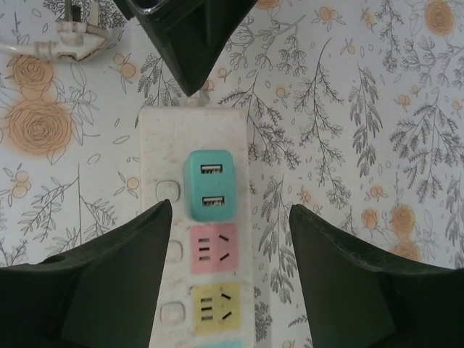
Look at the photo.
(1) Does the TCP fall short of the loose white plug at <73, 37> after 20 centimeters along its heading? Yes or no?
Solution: No
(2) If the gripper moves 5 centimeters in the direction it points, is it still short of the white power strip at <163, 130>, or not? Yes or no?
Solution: Yes
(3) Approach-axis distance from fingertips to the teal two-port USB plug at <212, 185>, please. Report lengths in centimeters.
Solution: 1.5 centimeters
